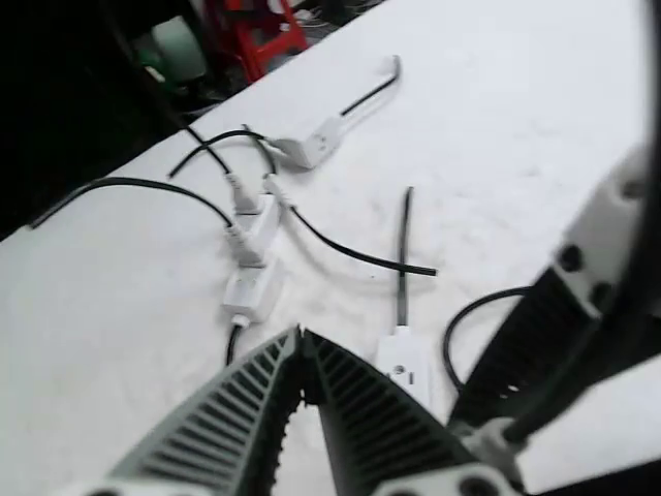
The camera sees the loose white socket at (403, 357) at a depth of 0.255 m.
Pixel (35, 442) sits 0.295 m from the camera.
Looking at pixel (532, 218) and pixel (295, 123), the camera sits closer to pixel (532, 218).
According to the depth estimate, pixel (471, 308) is 0.274 m from the camera.
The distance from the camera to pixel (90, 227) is 0.426 m.
